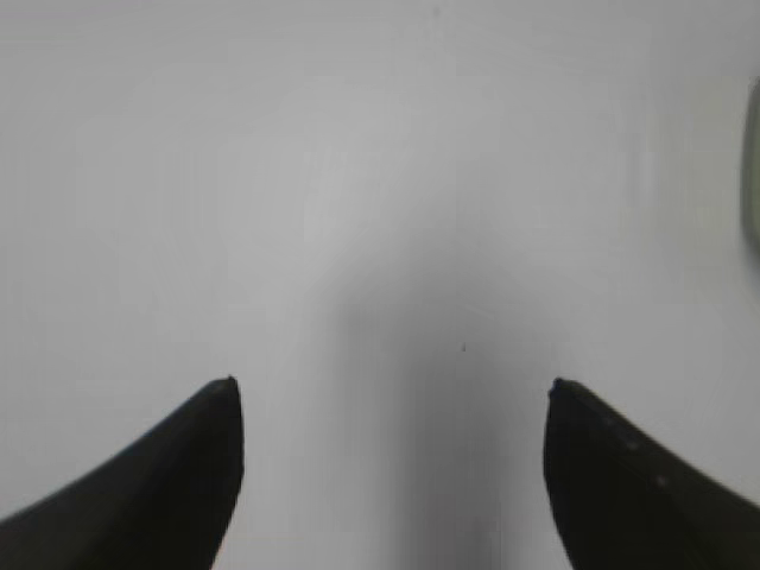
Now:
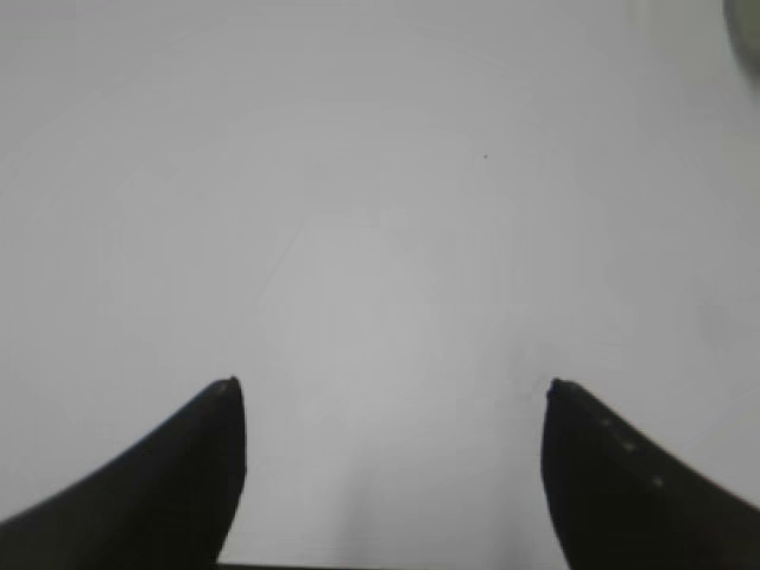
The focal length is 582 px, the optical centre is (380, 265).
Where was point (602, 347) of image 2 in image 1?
out of view
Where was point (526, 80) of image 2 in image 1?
[508, 304]
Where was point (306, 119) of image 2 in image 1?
[288, 345]
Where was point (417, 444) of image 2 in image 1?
out of view
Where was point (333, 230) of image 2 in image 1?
[316, 466]
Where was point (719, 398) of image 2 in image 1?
out of view
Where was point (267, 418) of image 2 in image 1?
out of view
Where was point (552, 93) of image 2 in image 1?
[532, 320]
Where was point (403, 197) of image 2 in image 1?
[382, 432]
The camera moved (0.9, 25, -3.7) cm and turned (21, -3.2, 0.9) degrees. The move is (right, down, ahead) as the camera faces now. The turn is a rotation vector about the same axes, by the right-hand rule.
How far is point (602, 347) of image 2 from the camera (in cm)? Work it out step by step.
In image 1: out of view, so can't triangulate
Estimated depth ~ 28.9 cm
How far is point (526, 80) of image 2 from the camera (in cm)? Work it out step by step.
In image 1: (508, 304)
Lens distortion: small
Corrected for the turn = (508, 304) rotated by (-21, 3.2, -0.9) degrees = (560, 534)
Parallax in y = 534 - 80 = 454 px
Pixels from centre = 534 - 265 = 269 px
Depth = (focal length * move down - pixels from centre * move ahead) / parallax = (582 * 25 - 269 * (-3.7)) / 454 = (14550 - (-995.3)) / 454 = 15545.3 / 454 = 34.2 cm
